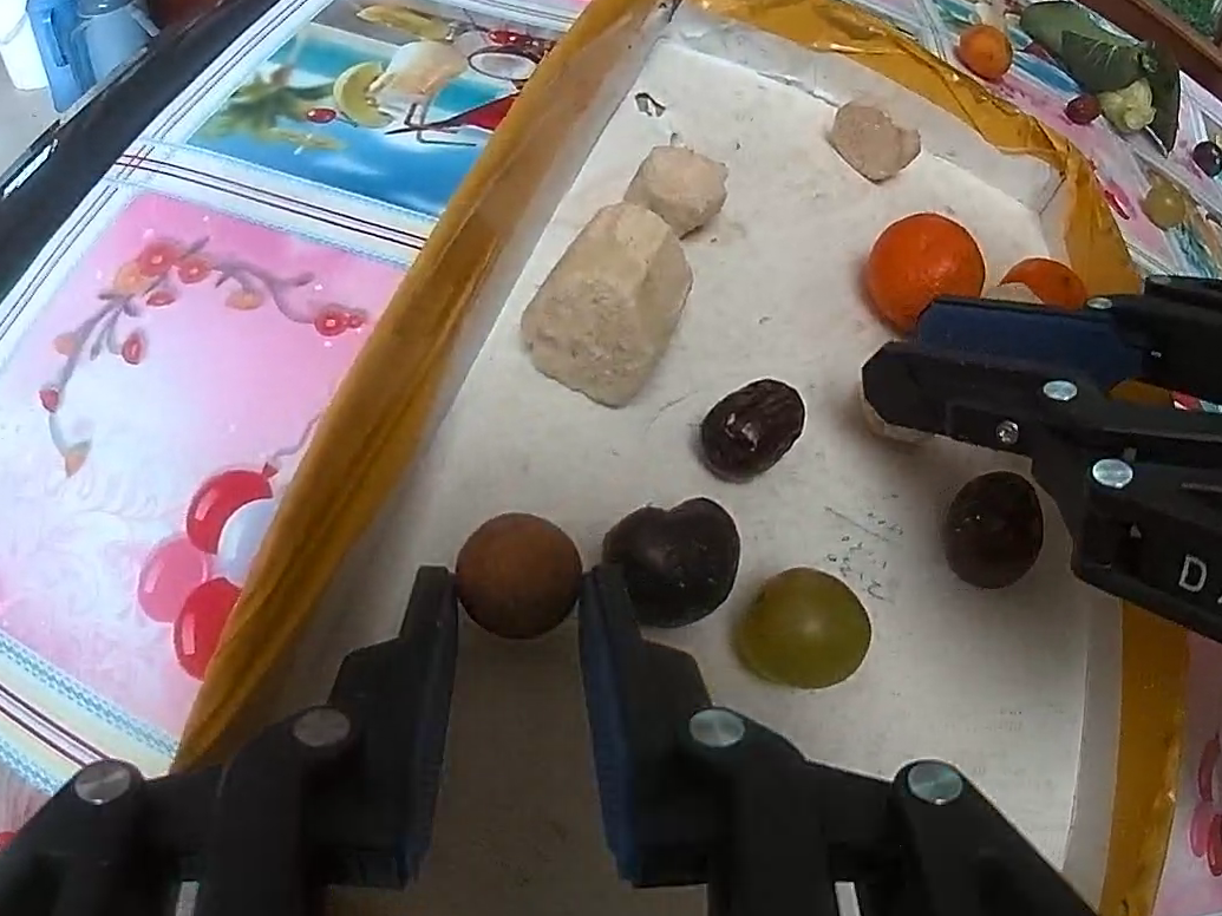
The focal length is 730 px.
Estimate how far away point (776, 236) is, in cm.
20.5
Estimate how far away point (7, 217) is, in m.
0.18
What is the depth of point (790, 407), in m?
0.15
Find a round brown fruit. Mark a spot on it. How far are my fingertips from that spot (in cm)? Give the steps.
Where the fingertips would meet: at (512, 590), depth ≈ 13.1 cm
Round brown fruit: at (518, 574), depth ≈ 11.7 cm
Forward = object depth - fingertip depth = 11.7 - 13.1 = -1.4 cm
Right of the fingertips ≈ 0.1 cm
Down from the fingertips ≈ -0.6 cm
Straight-line distance = √(forward² + right² + down²) = √((-1.4)² + 0.1² + (-0.6)²) = 1.5 cm
